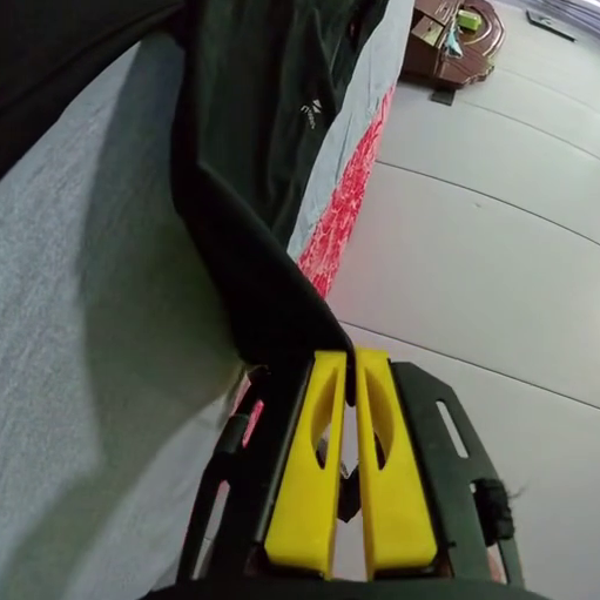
What's the depth of the surface at [261, 597] in this frame? No need to be exact. Answer: 0.04m.
Of the two, the surface at [184, 403] and the surface at [352, 228], which is closest to the camera? Answer: The surface at [184, 403].
Work out how much farther the surface at [431, 209] lies from the camera than the surface at [203, 296] does. No need to be exact. Answer: 0.63m.
What depth would a depth sensor at the camera report for the surface at [393, 303]? No need to be exact. Answer: 0.81m.
Report the depth value at the surface at [78, 449]. No need to be exact. Answer: 0.18m.
Quick check: how far is the surface at [431, 209] from the surface at [261, 597]? No need to be exact. Answer: 1.00m.
